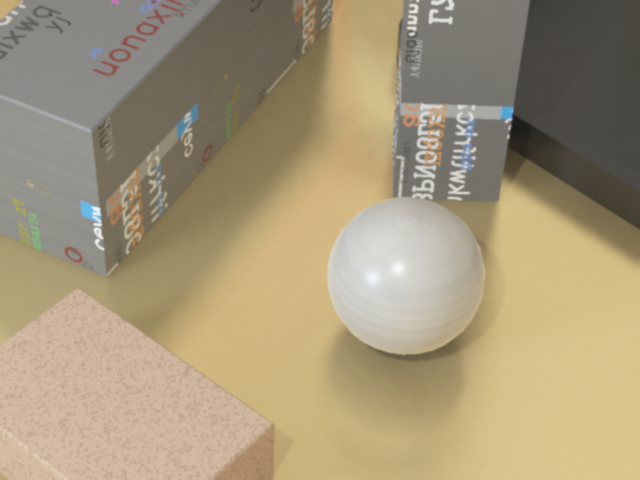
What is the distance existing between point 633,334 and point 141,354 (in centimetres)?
18.6

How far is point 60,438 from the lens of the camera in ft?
1.596

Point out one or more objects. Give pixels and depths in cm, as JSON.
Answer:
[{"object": "ball", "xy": [406, 275], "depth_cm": 51.5}]

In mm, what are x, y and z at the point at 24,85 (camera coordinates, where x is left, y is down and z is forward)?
(106, -56, 541)

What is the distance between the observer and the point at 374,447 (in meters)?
0.524

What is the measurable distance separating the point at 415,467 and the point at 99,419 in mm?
110

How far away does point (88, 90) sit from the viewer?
54.0 cm

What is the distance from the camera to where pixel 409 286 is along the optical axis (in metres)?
0.515

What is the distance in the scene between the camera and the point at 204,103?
1.972ft

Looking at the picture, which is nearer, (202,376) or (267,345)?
(202,376)

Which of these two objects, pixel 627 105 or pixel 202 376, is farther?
pixel 627 105

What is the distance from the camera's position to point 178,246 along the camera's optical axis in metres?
0.591

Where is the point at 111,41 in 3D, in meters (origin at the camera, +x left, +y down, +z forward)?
(0.078, -0.074, 0.561)

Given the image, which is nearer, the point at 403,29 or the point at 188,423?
the point at 188,423

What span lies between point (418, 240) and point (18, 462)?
15.4 centimetres

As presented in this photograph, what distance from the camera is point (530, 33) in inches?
27.15

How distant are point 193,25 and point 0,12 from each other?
0.162m

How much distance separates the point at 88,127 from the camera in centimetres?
52.6
